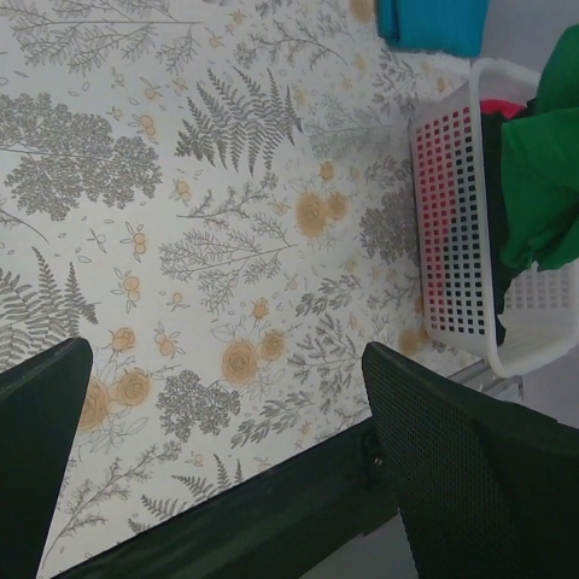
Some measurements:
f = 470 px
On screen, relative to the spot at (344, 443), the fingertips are higher.
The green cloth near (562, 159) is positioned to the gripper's right.
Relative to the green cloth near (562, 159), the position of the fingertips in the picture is lower.
